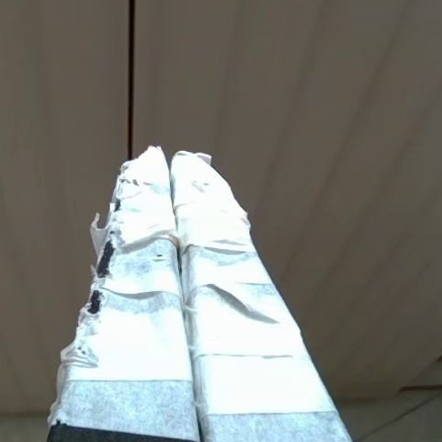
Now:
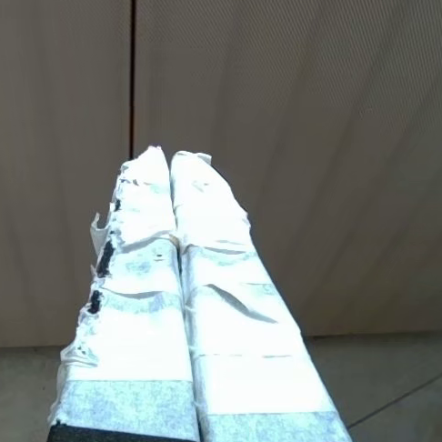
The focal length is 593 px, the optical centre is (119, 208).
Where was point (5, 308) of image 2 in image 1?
[34, 389]
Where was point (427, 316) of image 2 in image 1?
[358, 390]
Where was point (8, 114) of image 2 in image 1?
[48, 293]
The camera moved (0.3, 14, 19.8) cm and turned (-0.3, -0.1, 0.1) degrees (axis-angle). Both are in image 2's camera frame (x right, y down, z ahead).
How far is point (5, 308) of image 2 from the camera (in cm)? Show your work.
Match in image 1: (34, 389)
Lens distortion: small
Without the rotation = (34, 389) rotated by (0.3, 0.1, -0.1) degrees = (36, 386)
Parallax in y = 386 - 308 = 78 px
Pixels from centre = 386 - 208 = 178 px
Depth = (focal length × move down - pixels from centre × move ahead) / parallax = (593 × 14 - 178 × 19.8) / 78 = (8302 - 3524.4) / 78 = 4777.6 / 78 = 61.3 cm
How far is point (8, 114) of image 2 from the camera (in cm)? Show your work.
Match in image 1: (48, 293)
Lens distortion: small
Without the rotation = (48, 293) rotated by (0.3, 0.1, -0.1) degrees = (49, 290)
Parallax in y = 290 - 114 = 176 px
Pixels from centre = 290 - 208 = 82 px
Depth = (focal length × move down - pixels from centre × move ahead) / parallax = (593 × 14 - 82 × 19.8) / 176 = (8302 - 1623.6) / 176 = 6678.4 / 176 = 37.9 cm
